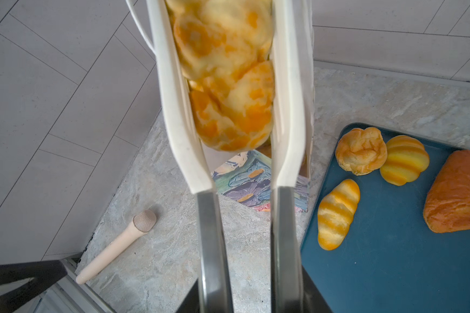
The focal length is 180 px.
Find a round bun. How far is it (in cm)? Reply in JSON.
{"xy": [360, 150], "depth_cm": 34.0}
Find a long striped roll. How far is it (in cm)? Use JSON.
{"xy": [338, 213], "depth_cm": 32.7}
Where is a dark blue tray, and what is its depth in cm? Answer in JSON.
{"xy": [392, 269], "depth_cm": 31.2}
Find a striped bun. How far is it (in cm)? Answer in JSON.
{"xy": [403, 159], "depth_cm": 31.9}
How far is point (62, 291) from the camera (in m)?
0.47
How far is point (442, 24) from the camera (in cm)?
33.2
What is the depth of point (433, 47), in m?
0.37
